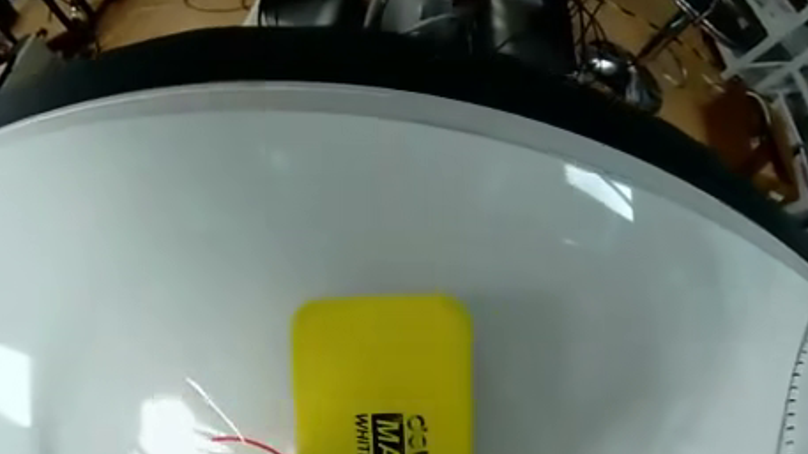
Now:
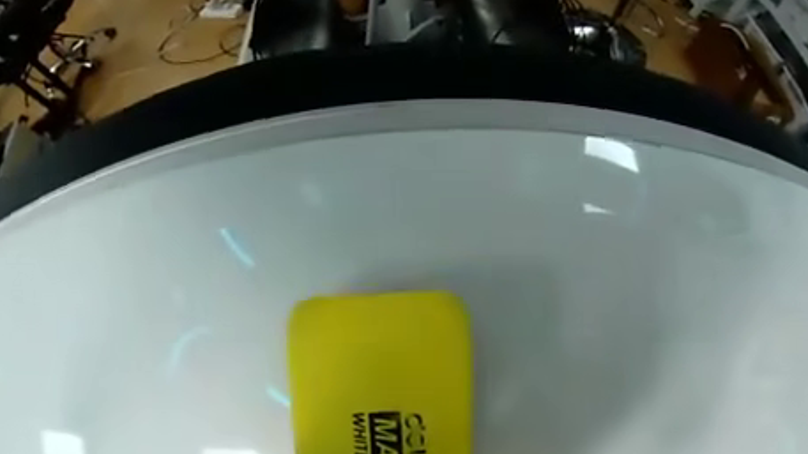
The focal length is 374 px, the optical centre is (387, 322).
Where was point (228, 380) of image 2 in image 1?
[72, 308]
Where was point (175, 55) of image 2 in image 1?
[198, 0]
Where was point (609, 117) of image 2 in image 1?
[488, 116]
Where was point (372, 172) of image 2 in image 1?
[212, 146]
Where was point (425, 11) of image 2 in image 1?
[440, 7]
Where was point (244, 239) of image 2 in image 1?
[108, 193]
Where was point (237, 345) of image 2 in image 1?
[82, 280]
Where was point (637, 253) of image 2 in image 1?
[464, 264]
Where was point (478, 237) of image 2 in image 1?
[279, 218]
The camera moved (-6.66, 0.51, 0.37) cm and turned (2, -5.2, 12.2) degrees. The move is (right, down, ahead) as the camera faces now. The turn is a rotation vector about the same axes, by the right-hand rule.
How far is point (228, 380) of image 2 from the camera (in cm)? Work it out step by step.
In image 1: (72, 308)
Lens distortion: too large to triangulate
Depth by eye ≈ 12.9 cm
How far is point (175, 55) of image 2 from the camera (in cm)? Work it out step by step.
In image 1: (198, 0)
Lens distortion: too large to triangulate
Depth by eye ≈ 106.1 cm
